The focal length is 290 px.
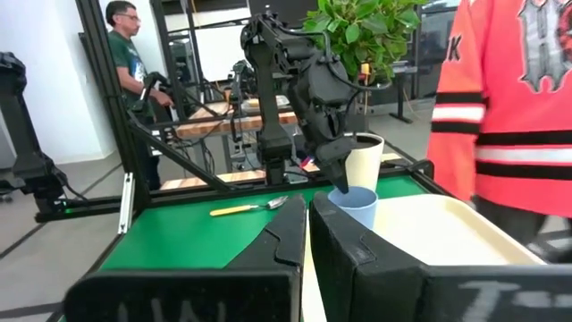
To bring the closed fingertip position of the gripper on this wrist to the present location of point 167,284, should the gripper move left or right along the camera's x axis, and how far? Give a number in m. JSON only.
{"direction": "left", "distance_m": 0.025}

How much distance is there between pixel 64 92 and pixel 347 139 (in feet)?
13.925

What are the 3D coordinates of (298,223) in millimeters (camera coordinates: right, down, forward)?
(3, 17, 77)

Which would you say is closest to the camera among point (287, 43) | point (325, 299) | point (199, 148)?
point (325, 299)

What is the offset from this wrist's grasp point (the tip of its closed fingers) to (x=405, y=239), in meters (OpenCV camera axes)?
(0.197, 0.123, 0.399)

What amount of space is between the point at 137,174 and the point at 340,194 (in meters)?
0.515

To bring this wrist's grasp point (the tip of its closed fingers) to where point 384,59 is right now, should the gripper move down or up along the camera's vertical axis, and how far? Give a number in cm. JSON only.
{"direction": "up", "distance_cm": 20.0}

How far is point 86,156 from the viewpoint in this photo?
150.40 inches

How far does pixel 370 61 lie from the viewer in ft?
1.598

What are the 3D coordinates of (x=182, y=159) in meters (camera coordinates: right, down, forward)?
(-0.260, 0.000, 0.711)

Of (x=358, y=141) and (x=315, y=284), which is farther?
(x=358, y=141)

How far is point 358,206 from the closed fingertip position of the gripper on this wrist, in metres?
0.409

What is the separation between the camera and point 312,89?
414 millimetres

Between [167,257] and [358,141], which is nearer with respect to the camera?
[167,257]

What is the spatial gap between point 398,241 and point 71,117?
4.357 meters

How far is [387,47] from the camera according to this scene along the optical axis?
50.6cm

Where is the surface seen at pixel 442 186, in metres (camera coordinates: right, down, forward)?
(0.386, 0.067, 0.715)

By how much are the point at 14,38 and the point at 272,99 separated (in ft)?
13.450

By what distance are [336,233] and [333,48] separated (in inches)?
18.20

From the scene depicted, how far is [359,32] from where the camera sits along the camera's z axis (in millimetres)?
456

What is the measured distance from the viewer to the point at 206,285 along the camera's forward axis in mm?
34

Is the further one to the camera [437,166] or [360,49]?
[437,166]

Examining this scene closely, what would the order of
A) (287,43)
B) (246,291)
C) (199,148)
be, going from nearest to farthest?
(246,291) < (287,43) < (199,148)

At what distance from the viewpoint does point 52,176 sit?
26.85 inches

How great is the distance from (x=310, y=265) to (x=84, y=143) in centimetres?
432.3

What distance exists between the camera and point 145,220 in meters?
0.681

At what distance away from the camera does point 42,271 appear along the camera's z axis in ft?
6.456
